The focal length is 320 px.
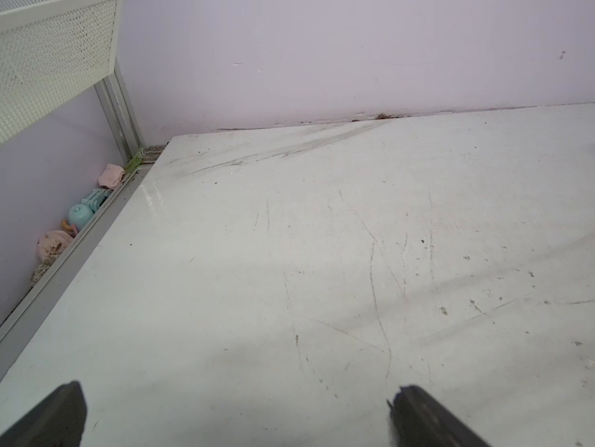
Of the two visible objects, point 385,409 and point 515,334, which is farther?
point 515,334

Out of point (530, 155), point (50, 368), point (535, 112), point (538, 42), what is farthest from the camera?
point (535, 112)

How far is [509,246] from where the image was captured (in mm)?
269

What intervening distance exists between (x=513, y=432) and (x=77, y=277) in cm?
31.7

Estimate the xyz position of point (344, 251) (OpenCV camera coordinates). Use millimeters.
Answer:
(35, 21, 272)

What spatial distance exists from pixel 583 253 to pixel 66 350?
373mm

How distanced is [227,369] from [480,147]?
0.333 metres

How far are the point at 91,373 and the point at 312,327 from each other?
15.3 cm

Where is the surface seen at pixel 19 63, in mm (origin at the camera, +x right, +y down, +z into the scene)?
(-152, -83, 152)

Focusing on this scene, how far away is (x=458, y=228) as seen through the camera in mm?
286

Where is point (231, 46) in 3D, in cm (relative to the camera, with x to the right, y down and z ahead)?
(-8.6, -21.1, 39.9)

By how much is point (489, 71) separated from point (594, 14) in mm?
90

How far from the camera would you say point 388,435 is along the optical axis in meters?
0.175

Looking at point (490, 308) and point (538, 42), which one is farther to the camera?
point (538, 42)

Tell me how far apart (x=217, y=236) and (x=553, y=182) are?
11.79 inches

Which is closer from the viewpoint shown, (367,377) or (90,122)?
(367,377)

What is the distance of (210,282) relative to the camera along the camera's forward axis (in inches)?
9.97

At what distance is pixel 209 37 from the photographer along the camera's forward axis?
0.392m

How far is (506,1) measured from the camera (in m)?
0.372

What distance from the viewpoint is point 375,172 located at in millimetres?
355

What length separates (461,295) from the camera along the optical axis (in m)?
0.238

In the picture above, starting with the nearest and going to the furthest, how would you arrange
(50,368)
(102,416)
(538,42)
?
(102,416) → (50,368) → (538,42)

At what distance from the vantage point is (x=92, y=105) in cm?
40.2
